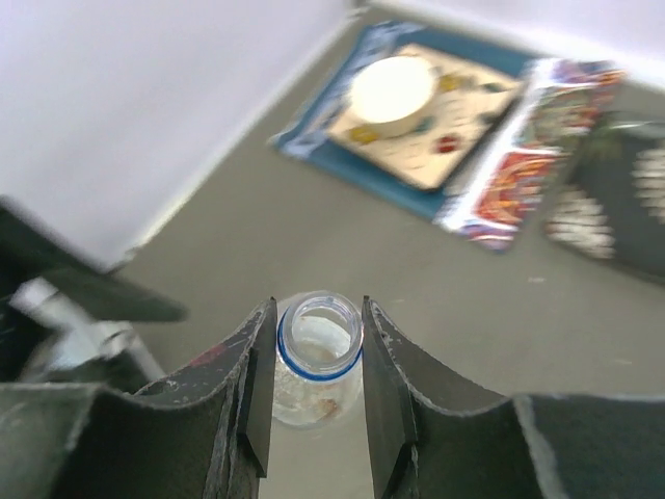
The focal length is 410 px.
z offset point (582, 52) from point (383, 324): 44.3 cm
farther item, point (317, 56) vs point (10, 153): Point (317, 56)
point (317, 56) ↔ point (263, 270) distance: 41.9 cm
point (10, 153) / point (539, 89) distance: 72.5 cm
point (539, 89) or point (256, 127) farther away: Point (256, 127)
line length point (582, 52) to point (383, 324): 63.3 cm
